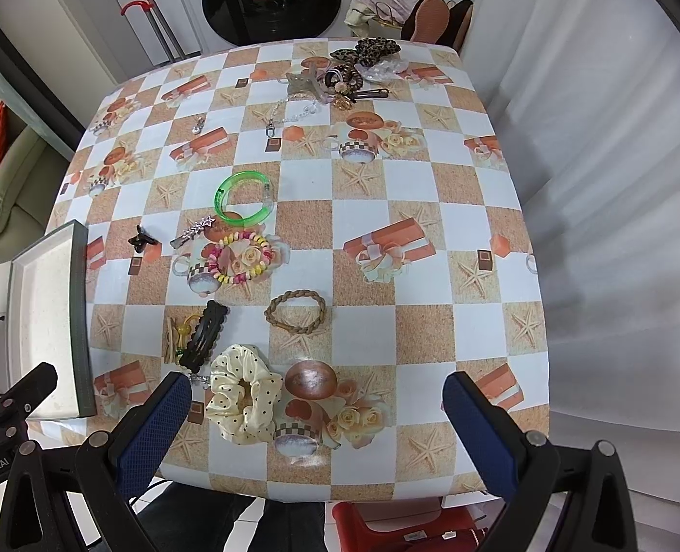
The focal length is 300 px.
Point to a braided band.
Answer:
[296, 314]

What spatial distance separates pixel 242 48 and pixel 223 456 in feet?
2.261

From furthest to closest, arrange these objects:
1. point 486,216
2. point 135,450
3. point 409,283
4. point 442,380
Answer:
point 486,216, point 409,283, point 442,380, point 135,450

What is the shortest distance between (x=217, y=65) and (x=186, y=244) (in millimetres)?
391

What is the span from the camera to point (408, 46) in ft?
1.493

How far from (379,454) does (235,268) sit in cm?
25.7

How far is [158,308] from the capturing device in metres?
0.311

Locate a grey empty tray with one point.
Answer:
[45,328]

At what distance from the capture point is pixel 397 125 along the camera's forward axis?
15.39 inches

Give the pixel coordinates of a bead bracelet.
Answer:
(240, 256)

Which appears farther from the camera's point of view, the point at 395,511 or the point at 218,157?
the point at 395,511

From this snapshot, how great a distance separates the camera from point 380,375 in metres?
0.294

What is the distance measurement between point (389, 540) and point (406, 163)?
2.503 feet

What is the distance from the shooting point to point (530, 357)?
29.3 centimetres

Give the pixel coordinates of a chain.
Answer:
(290, 115)

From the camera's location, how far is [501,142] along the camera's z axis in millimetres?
580

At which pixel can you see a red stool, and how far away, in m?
[402, 536], 0.487 m

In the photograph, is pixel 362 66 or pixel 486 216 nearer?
pixel 486 216

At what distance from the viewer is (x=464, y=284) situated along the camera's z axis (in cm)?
32.4

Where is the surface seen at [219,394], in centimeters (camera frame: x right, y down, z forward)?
(-11.5, 11.4, 25.6)

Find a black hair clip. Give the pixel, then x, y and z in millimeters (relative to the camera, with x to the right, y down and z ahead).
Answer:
[204,335], at (-146, 64, 294)

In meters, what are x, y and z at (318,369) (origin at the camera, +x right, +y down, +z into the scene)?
(-0.022, 0.095, 0.296)

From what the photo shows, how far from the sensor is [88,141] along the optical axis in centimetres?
40.3
